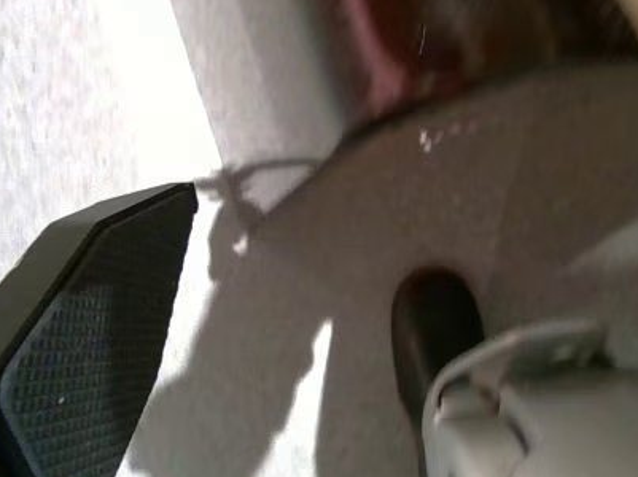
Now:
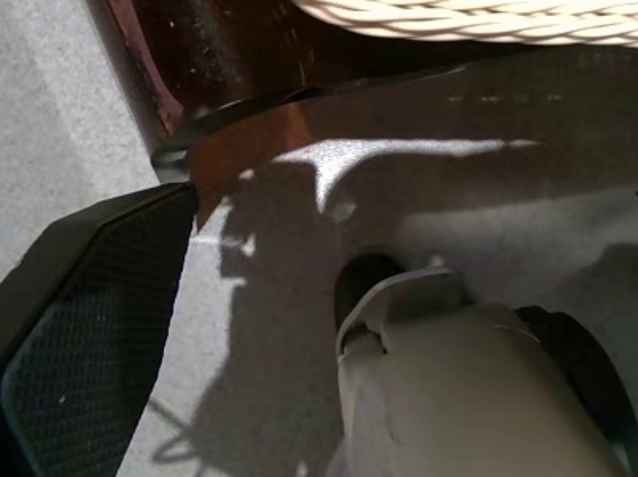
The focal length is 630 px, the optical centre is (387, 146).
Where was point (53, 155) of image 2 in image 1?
[109, 122]
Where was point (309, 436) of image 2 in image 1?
[354, 460]
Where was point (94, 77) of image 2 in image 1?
[162, 42]
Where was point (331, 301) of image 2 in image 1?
[392, 314]
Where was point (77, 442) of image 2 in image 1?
on the gripper
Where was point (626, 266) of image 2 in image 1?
out of view
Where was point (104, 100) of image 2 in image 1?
[170, 69]
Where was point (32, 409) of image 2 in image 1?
on the gripper
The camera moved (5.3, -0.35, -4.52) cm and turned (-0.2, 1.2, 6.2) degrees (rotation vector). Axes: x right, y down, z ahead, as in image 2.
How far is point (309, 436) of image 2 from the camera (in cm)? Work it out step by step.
Same point in image 1: (354, 460)
Lens distortion: small
Without the rotation = (354, 460) rotated by (0.2, -1.2, -6.2) degrees = (375, 460)
Parallax in x = 375 - 309 = 66 px
Pixels from centre = 375 - 387 = -12 px
Depth = (focal length * move right - pixels from centre * move ahead) / parallax = (630 * 5.3 - (-12) * (-4.52)) / 66 = (3339 - 54.24) / 66 = 3284.76 / 66 = 49.8 cm
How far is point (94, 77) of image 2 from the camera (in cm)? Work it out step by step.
Same point in image 1: (162, 42)
Lens distortion: small
Without the rotation = (162, 42) rotated by (0.2, -1.2, -6.2) degrees = (137, 65)
Parallax in x = 137 - 94 = 43 px
Pixels from centre = 137 - 387 = -250 px
Depth = (focal length * move right - pixels from centre * move ahead) / parallax = (630 * 5.3 - (-250) * (-4.52)) / 43 = (3339 - 1130) / 43 = 2209 / 43 = 51.4 cm
